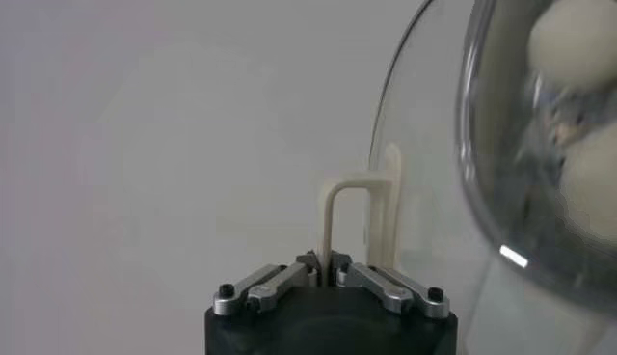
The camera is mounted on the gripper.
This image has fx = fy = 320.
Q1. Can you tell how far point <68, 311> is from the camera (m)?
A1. Somewhere near 0.615 m.

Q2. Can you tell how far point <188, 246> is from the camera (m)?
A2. Somewhere near 0.583 m.

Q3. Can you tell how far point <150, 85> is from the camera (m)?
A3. Somewhere near 0.477 m.

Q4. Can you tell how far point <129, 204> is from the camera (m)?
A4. Somewhere near 0.542 m.

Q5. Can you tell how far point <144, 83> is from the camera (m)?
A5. Somewhere near 0.475 m.

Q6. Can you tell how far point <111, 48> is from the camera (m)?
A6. Somewhere near 0.454 m.

